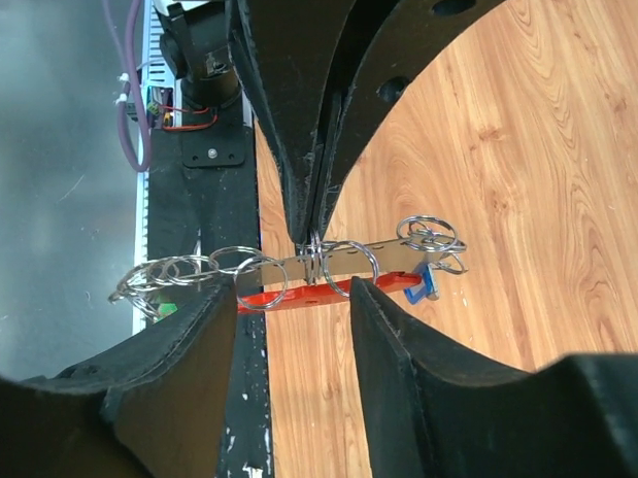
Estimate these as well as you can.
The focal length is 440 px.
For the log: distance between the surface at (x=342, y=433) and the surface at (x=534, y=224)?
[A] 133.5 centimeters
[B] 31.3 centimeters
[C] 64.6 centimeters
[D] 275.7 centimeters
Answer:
B
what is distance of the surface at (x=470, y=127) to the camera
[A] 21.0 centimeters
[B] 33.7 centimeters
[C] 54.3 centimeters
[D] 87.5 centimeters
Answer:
C
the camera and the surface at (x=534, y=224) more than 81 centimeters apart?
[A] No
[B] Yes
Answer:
A
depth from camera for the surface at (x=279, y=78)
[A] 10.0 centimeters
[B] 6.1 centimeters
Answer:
A
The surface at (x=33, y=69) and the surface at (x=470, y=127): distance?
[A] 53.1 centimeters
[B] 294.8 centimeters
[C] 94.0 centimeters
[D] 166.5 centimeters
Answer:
A
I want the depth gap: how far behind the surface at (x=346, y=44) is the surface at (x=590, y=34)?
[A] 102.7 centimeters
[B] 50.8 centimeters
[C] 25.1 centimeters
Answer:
B
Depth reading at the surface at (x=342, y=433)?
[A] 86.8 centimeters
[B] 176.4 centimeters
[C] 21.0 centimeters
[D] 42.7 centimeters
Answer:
D
